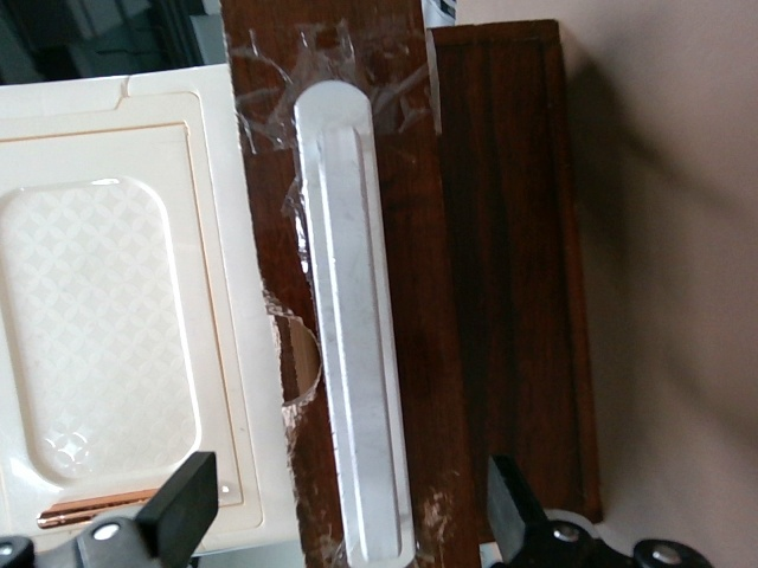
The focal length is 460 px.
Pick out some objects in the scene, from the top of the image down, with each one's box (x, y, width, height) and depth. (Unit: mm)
- dark wooden panel: [221, 0, 257, 568]; 172 mm
- dark brown wooden board: [433, 21, 167, 500]; 299 mm
- white plastic panel: [0, 65, 296, 485]; 312 mm
- white plastic strip: [295, 80, 120, 488]; 159 mm
- copper metal tube: [37, 489, 121, 40]; 309 mm

